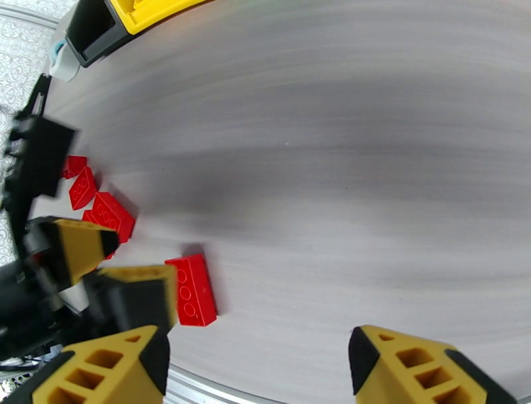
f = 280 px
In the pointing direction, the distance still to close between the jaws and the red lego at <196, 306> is 10.6 cm.
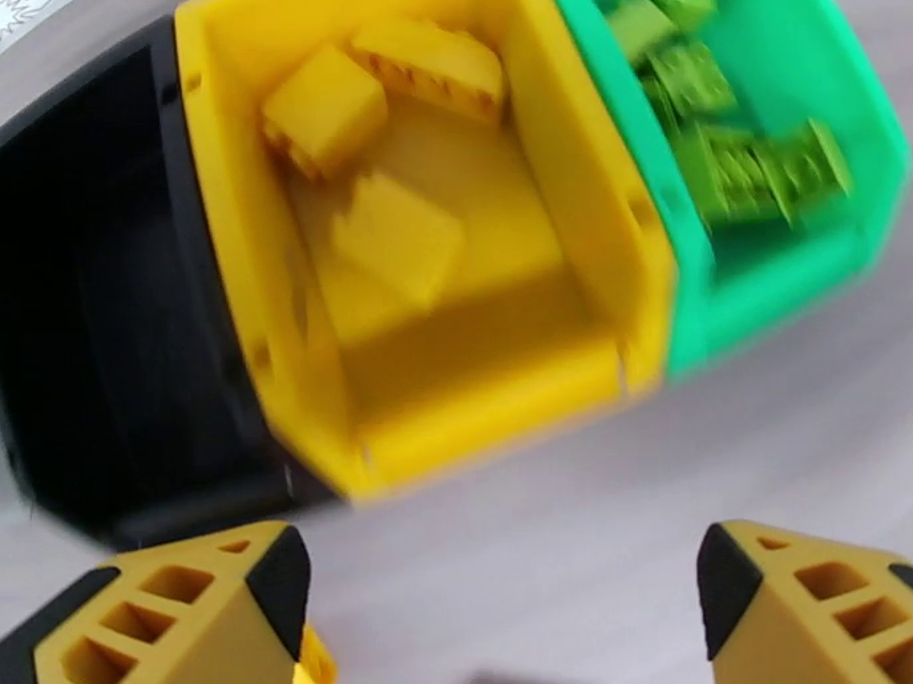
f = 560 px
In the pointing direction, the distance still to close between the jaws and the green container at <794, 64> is 15.6 cm.
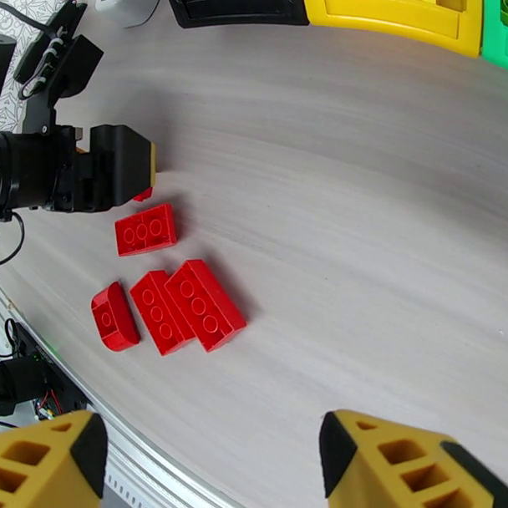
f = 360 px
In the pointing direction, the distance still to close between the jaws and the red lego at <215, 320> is 14.4 cm.
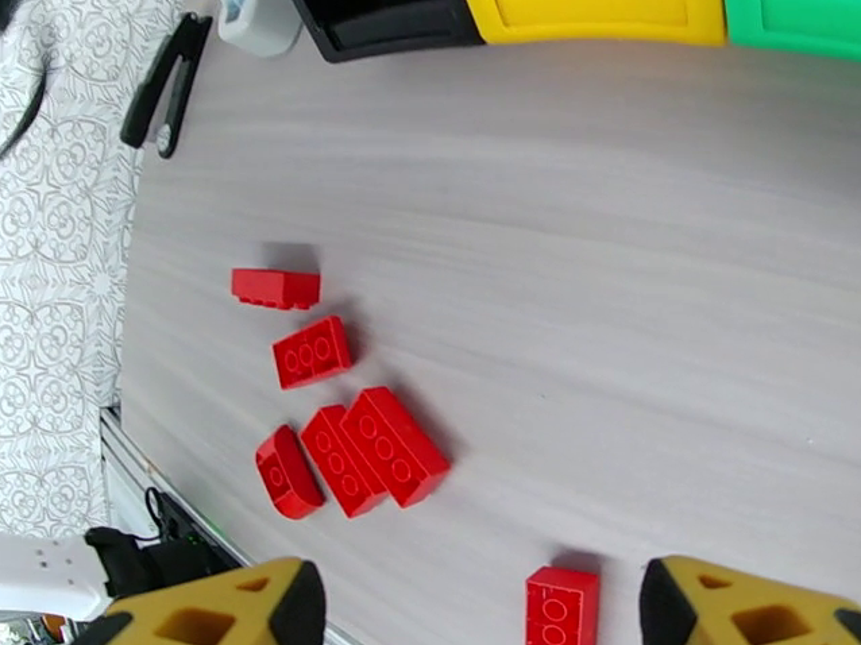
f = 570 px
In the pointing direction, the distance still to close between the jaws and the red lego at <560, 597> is 9.8 cm.
